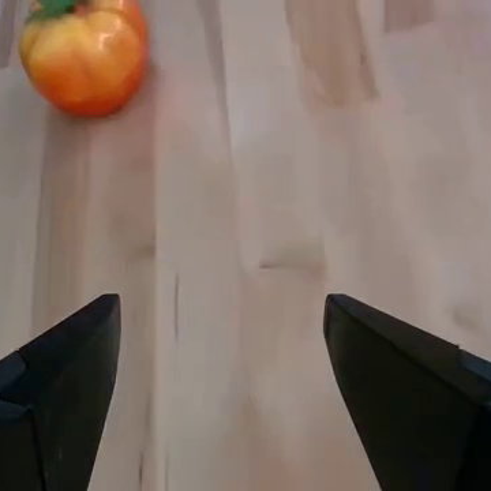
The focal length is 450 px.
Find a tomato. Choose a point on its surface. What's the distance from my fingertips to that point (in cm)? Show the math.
Where the fingertips would meet: pixel (236, 318), depth ≈ 10.9 cm
Tomato: pixel (82, 47), depth ≈ 24.5 cm
Forward = object depth − fingertip depth = 24.5 − 10.9 = 13.6 cm
Right of the fingertips ≈ -7.1 cm
Down from the fingertips ≈ -12.6 cm
Straight-line distance = √(forward² + right² + down²) = √(13.6² + (-7.1)² + (-12.6)²) = 19.9 cm
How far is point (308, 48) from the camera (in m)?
0.28
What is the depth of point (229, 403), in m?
0.21
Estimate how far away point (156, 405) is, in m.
0.21
